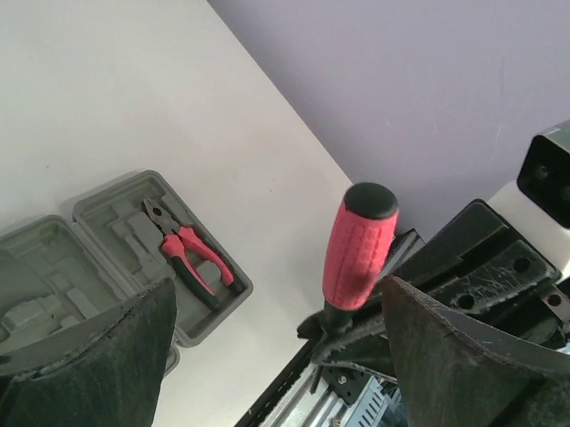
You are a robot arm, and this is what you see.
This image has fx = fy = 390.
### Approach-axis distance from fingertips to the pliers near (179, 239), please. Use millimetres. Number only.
222

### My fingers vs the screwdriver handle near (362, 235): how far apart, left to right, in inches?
1 right

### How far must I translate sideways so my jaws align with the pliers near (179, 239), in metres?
0.12 left

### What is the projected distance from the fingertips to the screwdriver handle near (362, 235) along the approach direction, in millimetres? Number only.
6

